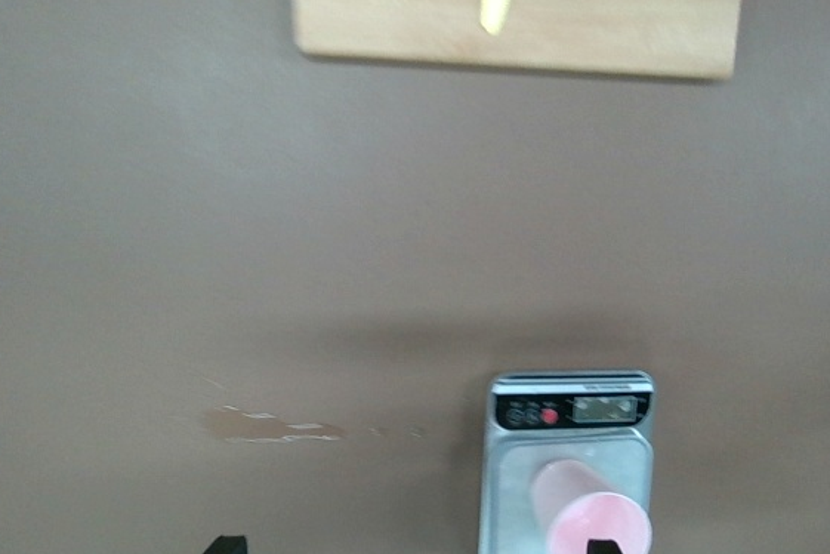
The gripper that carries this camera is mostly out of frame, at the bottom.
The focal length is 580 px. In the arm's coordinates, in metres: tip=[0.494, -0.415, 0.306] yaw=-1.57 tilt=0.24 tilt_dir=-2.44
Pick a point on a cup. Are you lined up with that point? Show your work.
Cup: pixel (577, 507)
Spot straight below the gripper: (381, 311)
Gap right in the picture ≈ 0.126 m
Gap up in the picture ≈ -0.121 m
Picture right, in the arm's axes = (cos(yaw), sin(yaw)) = (cos(-1.57), sin(-1.57)) = (0.001, -1.000)
Picture up, in the arm's axes = (-sin(yaw), cos(yaw)) = (1.000, 0.001)
Move = gap right × picture right + gap up × picture up = 0.126 × (0.001, -1.000) + (-0.121) × (1.000, 0.001) = (-0.121, -0.126) m
Goal = tip + move = (0.494, -0.415) + (-0.121, -0.126) = (0.373, -0.541) m
Distance to move = √((-0.121)² + (-0.126)²) = 0.175 m
Lined up (within 0.02 m)? 0.175 ≥ 0.02, so no
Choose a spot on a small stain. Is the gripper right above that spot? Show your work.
Small stain: pixel (230, 424)
Spot straight below the gripper: (381, 311)
Gap right in the picture ≈ -0.127 m
Gap up in the picture ≈ -0.086 m
Picture right, in the arm's axes = (cos(yaw), sin(yaw)) = (cos(-1.57), sin(-1.57)) = (0.001, -1.000)
Picture up, in the arm's axes = (-sin(yaw), cos(yaw)) = (1.000, 0.001)
Move = gap right × picture right + gap up × picture up = -0.127 × (0.001, -1.000) + (-0.086) × (1.000, 0.001) = (-0.086, 0.127) m
Goal = tip + move = (0.494, -0.415) + (-0.086, 0.127) = (0.408, -0.288) m
Distance to move = √((-0.086)² + 0.127²) = 0.153 m
Lined up (within 0.02 m)? 0.153 ≥ 0.02, so no
